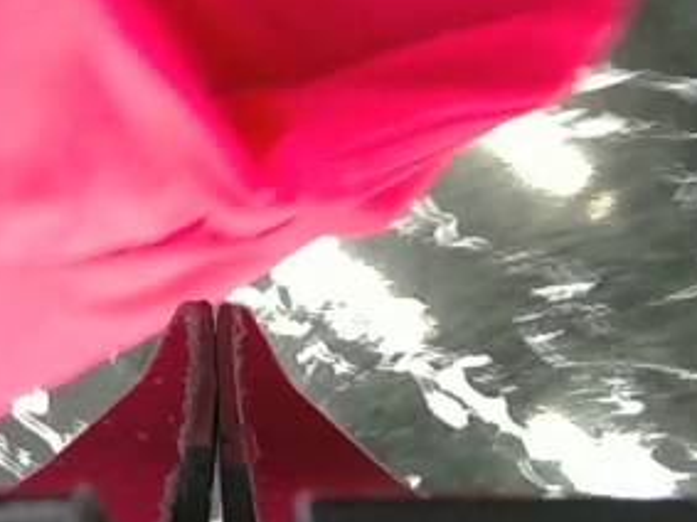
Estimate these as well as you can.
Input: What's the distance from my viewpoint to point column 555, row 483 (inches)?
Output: I'd say 12.3 inches.
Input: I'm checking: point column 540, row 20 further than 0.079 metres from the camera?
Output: Yes
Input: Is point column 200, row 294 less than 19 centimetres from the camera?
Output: No
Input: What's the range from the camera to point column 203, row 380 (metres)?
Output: About 0.109 metres from the camera.
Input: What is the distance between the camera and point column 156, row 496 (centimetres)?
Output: That's 7.8 centimetres.
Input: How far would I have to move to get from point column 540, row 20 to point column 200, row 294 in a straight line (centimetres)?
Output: The distance is about 12.4 centimetres.
